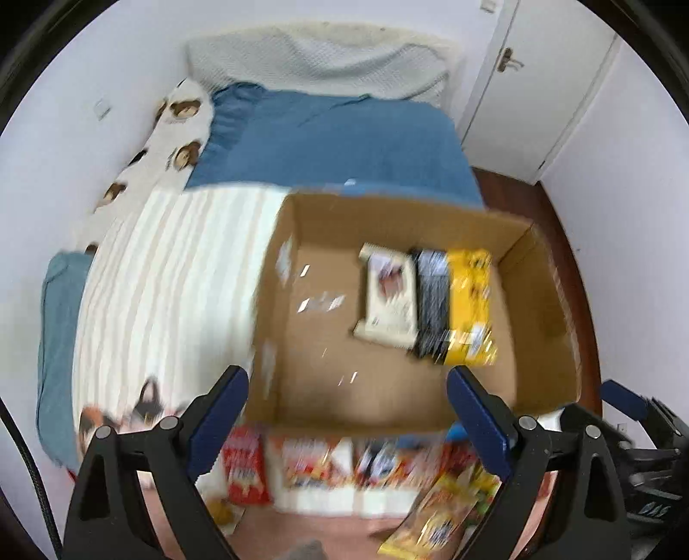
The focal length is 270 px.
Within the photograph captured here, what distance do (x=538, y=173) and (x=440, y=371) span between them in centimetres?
221.5

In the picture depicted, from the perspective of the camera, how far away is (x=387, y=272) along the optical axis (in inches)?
12.88

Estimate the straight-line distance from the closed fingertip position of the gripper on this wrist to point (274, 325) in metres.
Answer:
0.157

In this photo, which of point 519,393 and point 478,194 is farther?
point 478,194

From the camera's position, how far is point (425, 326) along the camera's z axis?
304 mm

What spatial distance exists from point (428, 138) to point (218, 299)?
1.118 metres

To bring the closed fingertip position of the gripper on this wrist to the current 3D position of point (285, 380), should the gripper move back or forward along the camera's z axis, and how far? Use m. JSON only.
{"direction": "forward", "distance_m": 0.158}

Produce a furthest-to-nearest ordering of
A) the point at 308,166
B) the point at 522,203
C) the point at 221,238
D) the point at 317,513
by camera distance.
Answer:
the point at 522,203
the point at 308,166
the point at 221,238
the point at 317,513

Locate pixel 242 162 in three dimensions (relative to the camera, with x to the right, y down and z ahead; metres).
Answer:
(-0.413, -0.500, 0.867)

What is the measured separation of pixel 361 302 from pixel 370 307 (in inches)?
1.19

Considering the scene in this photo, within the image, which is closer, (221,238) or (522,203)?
(221,238)

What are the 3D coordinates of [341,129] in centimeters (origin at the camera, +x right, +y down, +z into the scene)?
(-4.5, -70.0, 98.1)

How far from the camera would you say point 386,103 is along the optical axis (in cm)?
110.4

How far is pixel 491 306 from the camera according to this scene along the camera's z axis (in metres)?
0.355

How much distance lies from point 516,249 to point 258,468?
17.35 inches

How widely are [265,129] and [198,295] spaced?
95.7 cm

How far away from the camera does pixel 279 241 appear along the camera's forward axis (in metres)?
0.267

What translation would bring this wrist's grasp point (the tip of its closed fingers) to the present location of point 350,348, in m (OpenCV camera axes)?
(-0.002, 0.027, 0.182)

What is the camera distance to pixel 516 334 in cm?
33.1

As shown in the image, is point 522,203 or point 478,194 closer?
point 478,194

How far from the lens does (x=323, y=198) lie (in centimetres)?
28.7

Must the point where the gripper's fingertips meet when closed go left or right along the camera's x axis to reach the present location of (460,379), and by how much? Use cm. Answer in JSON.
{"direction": "right", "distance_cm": 4.5}

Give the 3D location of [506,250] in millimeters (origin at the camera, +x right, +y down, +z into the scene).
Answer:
(224, -65, 342)

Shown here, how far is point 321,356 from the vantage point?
12.01 inches

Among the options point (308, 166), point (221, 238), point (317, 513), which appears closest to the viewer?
point (317, 513)

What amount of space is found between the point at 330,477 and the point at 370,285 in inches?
9.10

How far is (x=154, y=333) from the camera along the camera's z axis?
0.289 m
